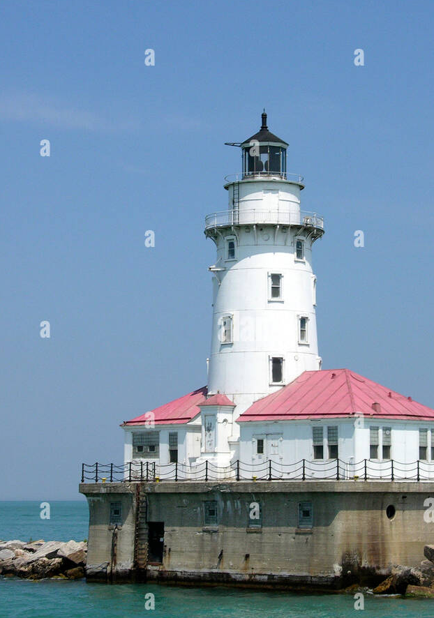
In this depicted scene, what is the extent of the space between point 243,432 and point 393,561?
787cm

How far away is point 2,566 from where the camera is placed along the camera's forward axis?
51.6m

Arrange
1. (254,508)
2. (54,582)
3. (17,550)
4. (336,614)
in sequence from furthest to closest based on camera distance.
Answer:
(17,550)
(54,582)
(254,508)
(336,614)

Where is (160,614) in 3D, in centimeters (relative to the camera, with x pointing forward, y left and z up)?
(3513, 179, -960)

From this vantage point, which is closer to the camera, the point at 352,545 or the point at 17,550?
the point at 352,545

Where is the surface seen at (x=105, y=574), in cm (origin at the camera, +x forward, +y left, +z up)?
(4345, 435, -1029)

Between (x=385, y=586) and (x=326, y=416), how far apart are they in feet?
20.4

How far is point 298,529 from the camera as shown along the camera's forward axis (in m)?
37.8

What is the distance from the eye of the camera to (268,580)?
125 feet

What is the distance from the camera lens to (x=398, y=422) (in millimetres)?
39718

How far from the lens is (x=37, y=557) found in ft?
166

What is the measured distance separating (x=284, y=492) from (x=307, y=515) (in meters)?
1.13

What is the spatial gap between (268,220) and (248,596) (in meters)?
15.3

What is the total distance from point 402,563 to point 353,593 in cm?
235

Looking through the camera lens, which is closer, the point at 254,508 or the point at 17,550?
the point at 254,508

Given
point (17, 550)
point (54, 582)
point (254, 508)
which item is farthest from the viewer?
point (17, 550)

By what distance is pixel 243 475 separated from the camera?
41868 millimetres

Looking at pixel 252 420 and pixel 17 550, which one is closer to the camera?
pixel 252 420

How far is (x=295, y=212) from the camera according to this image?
45.6 metres

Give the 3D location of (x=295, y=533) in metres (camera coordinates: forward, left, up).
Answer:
(37.80, -2.65, -7.62)

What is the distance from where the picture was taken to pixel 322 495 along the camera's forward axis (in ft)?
123

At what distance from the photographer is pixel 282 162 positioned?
1816 inches

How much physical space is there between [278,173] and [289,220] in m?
2.15
